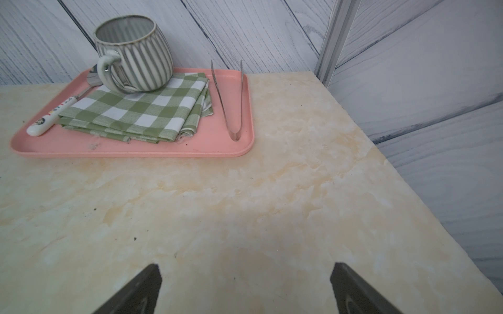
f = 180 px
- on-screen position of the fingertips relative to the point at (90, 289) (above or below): above
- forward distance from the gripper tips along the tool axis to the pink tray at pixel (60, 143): 15.8 centimetres
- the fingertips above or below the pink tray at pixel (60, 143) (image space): below
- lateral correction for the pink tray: left
